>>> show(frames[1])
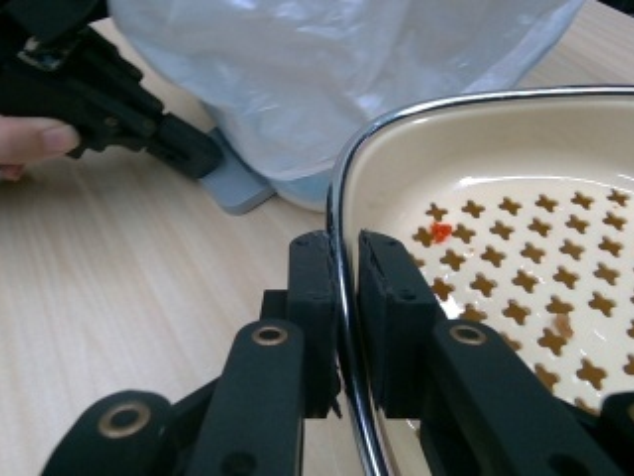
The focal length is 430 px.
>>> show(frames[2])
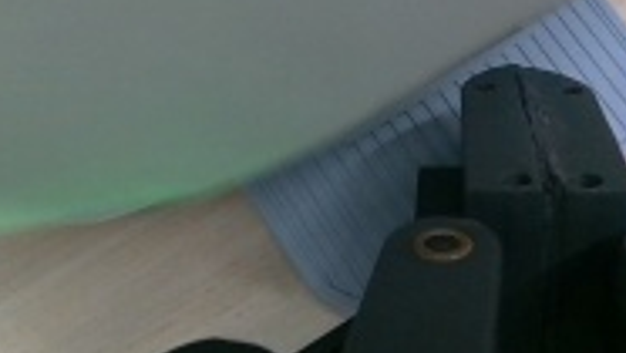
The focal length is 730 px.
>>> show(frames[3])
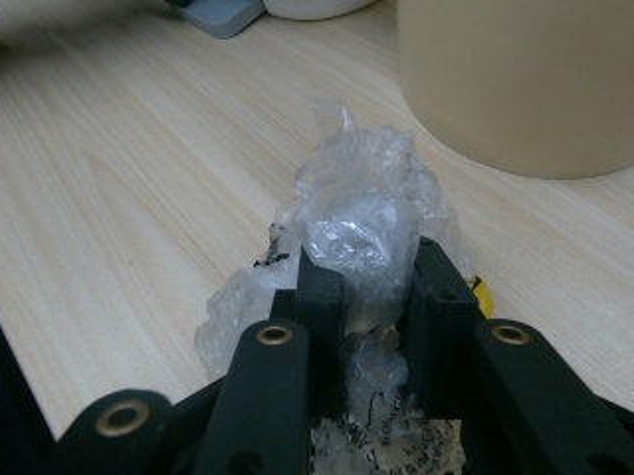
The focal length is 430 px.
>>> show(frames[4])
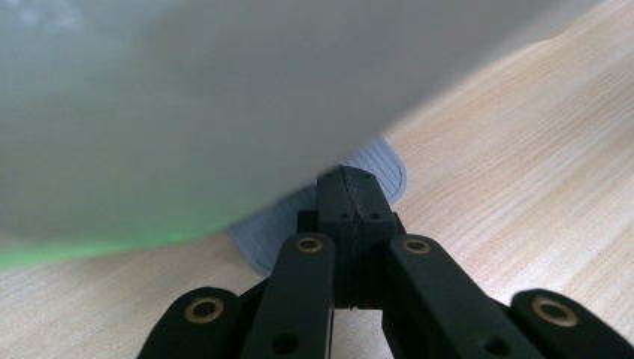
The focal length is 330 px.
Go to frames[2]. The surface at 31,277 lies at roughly 13 centimeters from the camera.
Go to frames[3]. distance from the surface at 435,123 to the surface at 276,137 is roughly 8 centimeters
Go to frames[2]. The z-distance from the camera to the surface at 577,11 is 13 centimeters.
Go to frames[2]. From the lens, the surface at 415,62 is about 13 centimeters away.
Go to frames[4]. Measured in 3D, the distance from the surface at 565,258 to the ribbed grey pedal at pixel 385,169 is 8 centimeters.
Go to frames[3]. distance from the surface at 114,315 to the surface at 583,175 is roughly 20 centimeters
